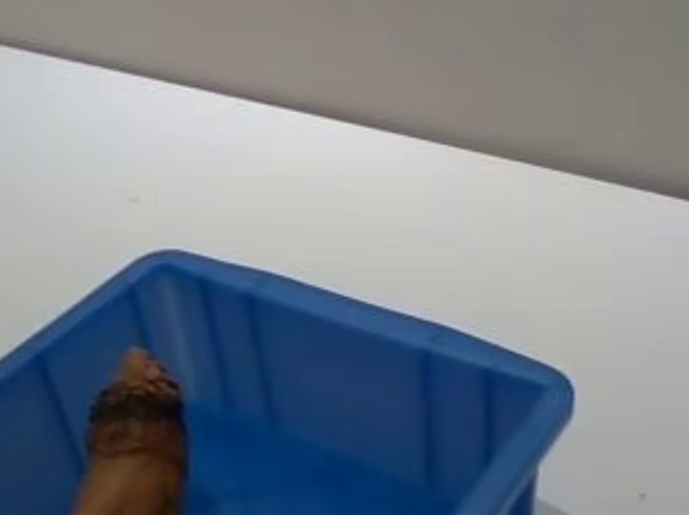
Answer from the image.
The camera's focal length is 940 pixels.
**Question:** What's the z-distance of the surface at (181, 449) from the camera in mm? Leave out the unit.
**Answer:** 312

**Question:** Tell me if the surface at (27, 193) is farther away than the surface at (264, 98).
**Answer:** No.

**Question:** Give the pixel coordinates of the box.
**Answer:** (409, 354)

